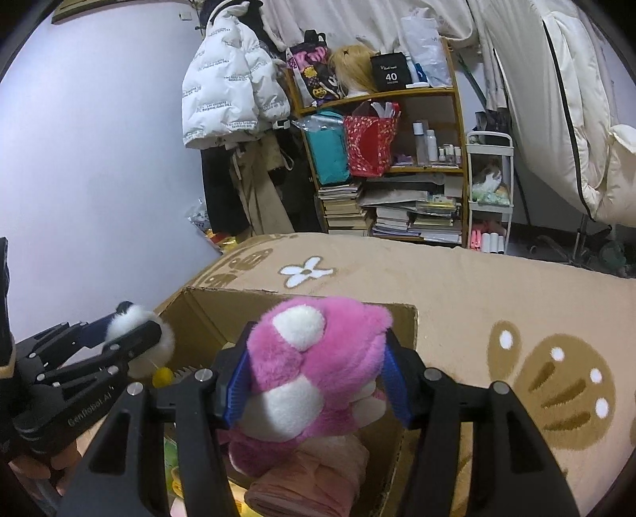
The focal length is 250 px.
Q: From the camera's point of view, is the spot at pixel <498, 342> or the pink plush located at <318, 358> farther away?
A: the spot at pixel <498, 342>
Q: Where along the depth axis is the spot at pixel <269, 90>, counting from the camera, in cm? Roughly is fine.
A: 79 cm
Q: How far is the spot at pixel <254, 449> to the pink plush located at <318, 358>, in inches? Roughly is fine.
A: 2 in
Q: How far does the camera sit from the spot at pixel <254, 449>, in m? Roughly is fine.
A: 0.09 m
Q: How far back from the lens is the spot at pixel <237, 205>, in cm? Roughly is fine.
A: 112 cm
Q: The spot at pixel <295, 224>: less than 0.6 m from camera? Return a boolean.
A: false
